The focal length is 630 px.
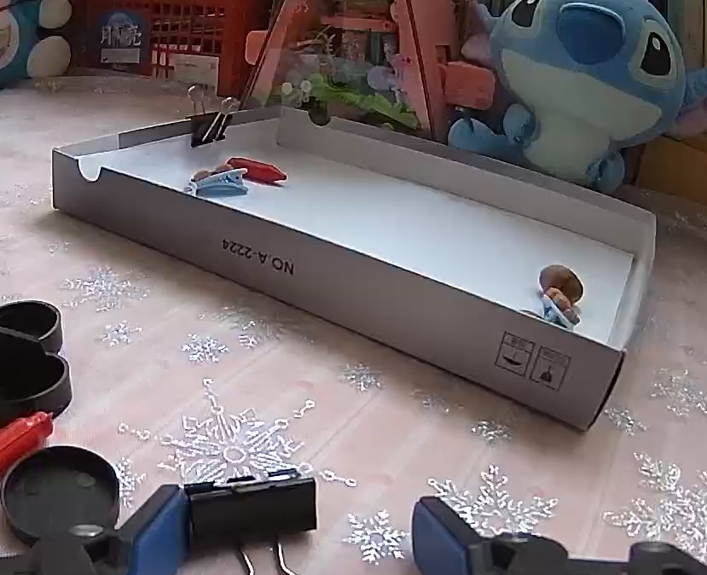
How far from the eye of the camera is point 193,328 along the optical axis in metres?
0.241

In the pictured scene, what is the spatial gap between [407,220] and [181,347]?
0.636 feet

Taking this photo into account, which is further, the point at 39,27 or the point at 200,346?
the point at 39,27

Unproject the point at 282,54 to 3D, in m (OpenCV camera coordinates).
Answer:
(-0.055, -0.192, 0.496)

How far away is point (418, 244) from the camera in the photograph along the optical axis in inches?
13.79

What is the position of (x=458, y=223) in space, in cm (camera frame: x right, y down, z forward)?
(6.5, -4.1, 39.2)

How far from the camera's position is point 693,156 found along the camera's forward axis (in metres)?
0.466

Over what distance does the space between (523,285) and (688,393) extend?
0.344ft

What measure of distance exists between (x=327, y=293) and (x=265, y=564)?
12.4cm

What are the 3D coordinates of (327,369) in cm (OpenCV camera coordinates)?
(-1.0, 3.0, 23.0)

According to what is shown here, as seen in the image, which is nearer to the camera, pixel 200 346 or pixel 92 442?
pixel 92 442

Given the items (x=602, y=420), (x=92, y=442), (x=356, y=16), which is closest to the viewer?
(x=92, y=442)

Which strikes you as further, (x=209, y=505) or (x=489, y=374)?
(x=489, y=374)

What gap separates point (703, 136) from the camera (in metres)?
0.461

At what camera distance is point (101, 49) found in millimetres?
685

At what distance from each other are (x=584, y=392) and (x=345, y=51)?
1.193 ft

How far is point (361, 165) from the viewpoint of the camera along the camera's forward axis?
0.474 metres

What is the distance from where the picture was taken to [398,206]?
1.326ft

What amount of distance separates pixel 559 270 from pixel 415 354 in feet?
0.359

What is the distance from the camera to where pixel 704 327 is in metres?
0.322

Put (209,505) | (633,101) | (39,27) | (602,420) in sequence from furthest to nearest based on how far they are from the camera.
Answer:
(39,27) → (633,101) → (602,420) → (209,505)

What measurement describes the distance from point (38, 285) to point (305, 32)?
0.328 m

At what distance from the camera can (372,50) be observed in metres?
0.476
